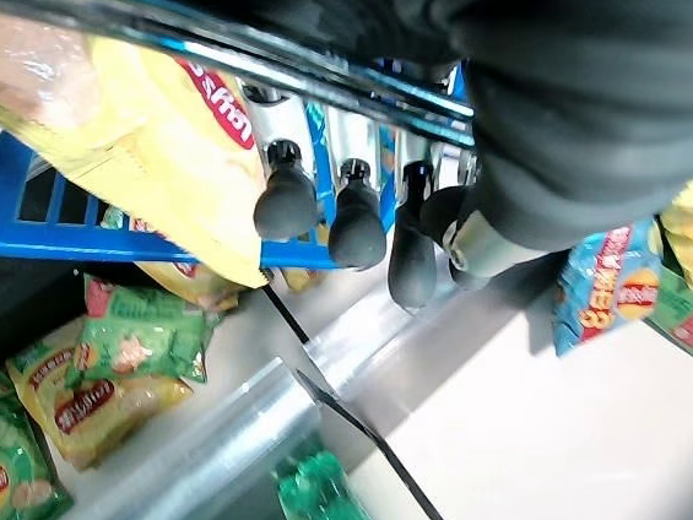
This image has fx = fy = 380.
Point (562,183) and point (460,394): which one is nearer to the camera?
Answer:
Point (562,183), it seems.
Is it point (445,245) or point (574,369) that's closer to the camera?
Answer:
Point (445,245), I think.
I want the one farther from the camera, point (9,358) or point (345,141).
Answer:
Point (9,358) is farther.
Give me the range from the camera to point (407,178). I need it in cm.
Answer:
Roughly 13.0 cm.
